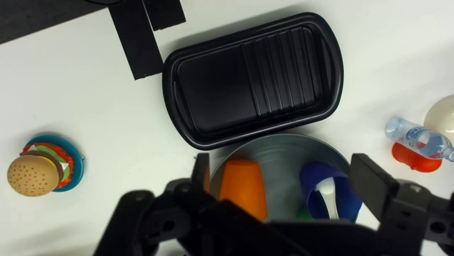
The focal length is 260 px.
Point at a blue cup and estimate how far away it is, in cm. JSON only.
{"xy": [314, 177], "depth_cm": 37.1}
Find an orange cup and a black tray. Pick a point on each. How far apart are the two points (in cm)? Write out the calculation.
Orange cup: at (244, 188), depth ≈ 37.3 cm
Black tray: at (220, 88), depth ≈ 39.3 cm
Offset across the image ≈ 15.1 cm
Depth offset = 39.3 - 37.3 = 2.0 cm
Distance = √(offset across the image² + depth offset²) = √(15.1² + 2.0²) = 15.2 cm
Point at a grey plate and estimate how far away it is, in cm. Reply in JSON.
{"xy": [283, 137], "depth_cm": 39.2}
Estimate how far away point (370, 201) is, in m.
0.134
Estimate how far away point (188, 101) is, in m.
0.398
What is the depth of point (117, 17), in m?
0.373
